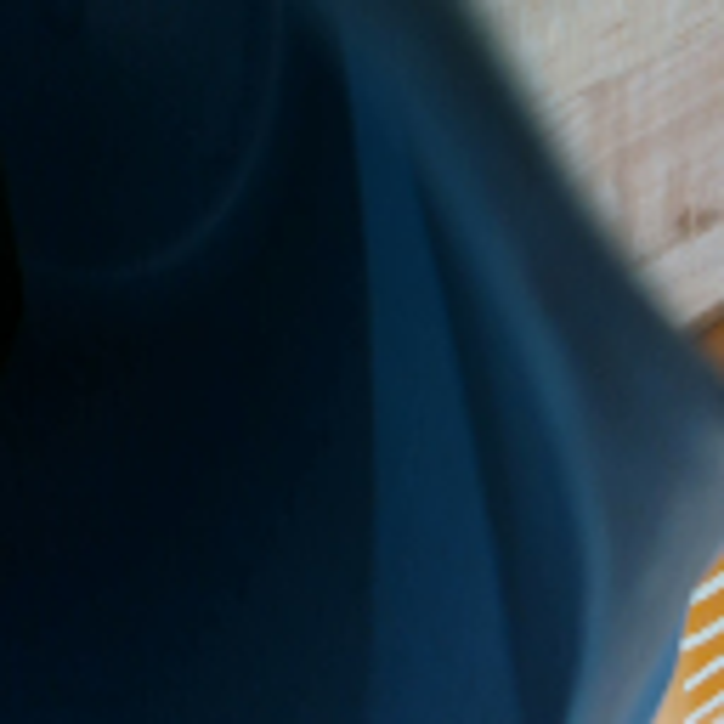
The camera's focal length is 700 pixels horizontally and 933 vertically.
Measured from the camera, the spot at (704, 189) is 152 mm away.
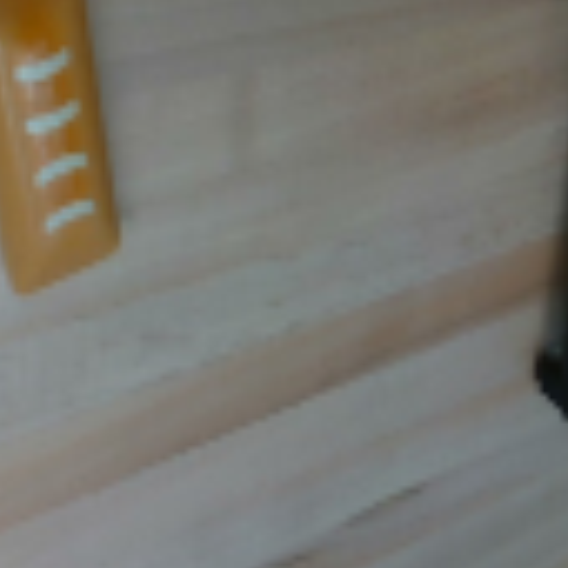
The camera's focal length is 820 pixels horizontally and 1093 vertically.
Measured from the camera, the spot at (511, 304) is 517 mm away.
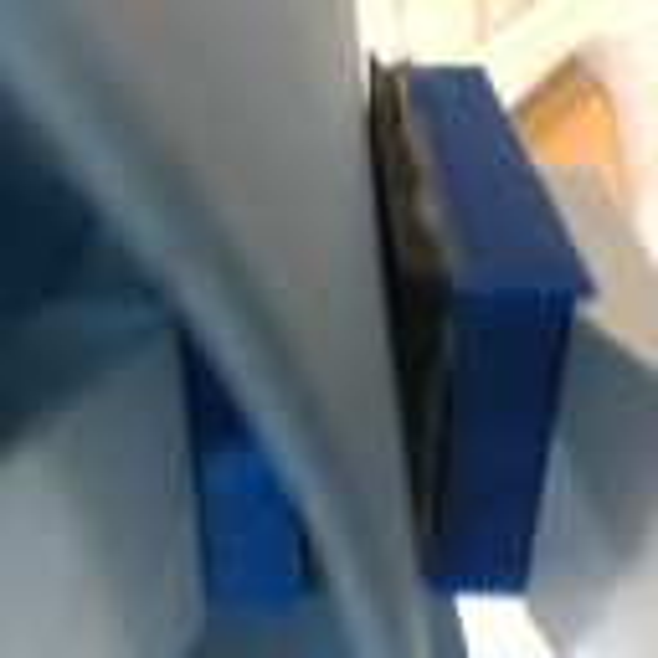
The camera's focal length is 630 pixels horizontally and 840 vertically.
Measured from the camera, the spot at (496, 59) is 199 mm away.
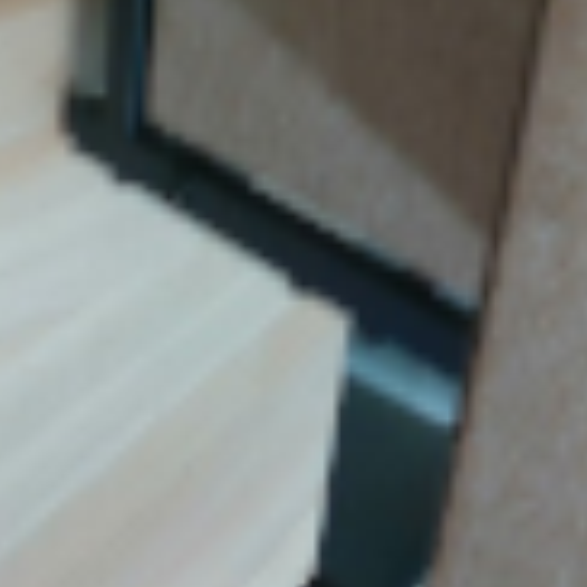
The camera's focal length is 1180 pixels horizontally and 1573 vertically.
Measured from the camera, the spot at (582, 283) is 202 mm away.
